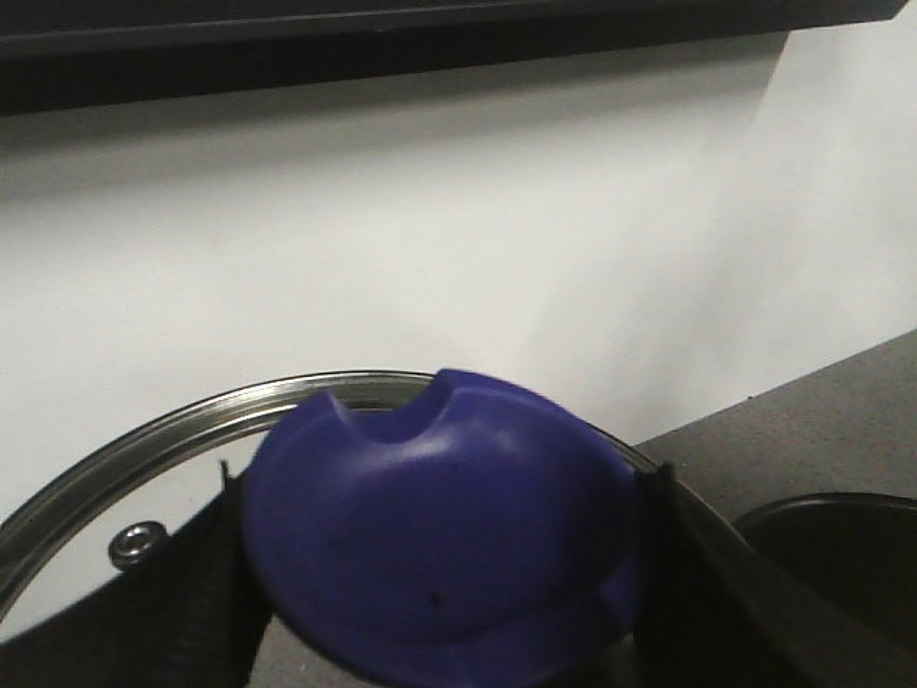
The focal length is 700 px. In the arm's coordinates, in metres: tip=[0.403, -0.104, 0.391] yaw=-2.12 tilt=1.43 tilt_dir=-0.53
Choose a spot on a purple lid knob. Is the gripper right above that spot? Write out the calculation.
Purple lid knob: pixel (440, 541)
Spot straight below the gripper: (456, 516)
Offset right in the image ~ -0.002 m
Offset up in the image ~ -0.013 m
Image right, in the arm's axes = (cos(yaw), sin(yaw)) = (cos(-2.12), sin(-2.12)) = (-0.522, -0.853)
Image up, in the arm's axes = (-sin(yaw), cos(yaw)) = (0.853, -0.522)
Move = offset right * image right + offset up * image up = -0.002 * (-0.522, -0.853) + (-0.013) * (0.853, -0.522) = (-0.010, 0.008) m
New position = tip + move = (0.403, -0.104) + (-0.010, 0.008) = (0.393, -0.096) m
Distance to move = sqrt((-0.010)**2 + 0.008**2) = 0.013 m
Lined up (within 0.02 m)? 0.013 < 0.02, so yes
